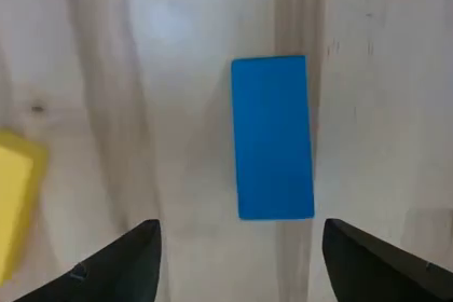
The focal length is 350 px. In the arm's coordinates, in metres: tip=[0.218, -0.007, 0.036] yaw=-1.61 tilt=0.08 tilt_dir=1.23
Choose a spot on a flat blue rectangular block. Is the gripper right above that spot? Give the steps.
Flat blue rectangular block: at (272, 137)
Going straight down, the gripper lands at: (251, 212)
Gap right in the picture ≈ 0.007 m
Gap up in the picture ≈ 0.026 m
Picture right, in the arm's axes = (cos(yaw), sin(yaw)) = (cos(-1.61), sin(-1.61)) = (-0.039, -0.999)
Picture up, in the arm's axes = (-sin(yaw), cos(yaw)) = (0.999, -0.039)
Move = gap right × picture right + gap up × picture up = 0.007 × (-0.039, -0.999) + 0.026 × (0.999, -0.039) = (0.026, -0.008) m
Target = tip + move = (0.218, -0.007) + (0.026, -0.008) = (0.244, -0.015) m
Distance to move = √(0.026² + (-0.008)²) = 0.027 m
Lined up (within 0.02 m)? 0.027 ≥ 0.02, so no
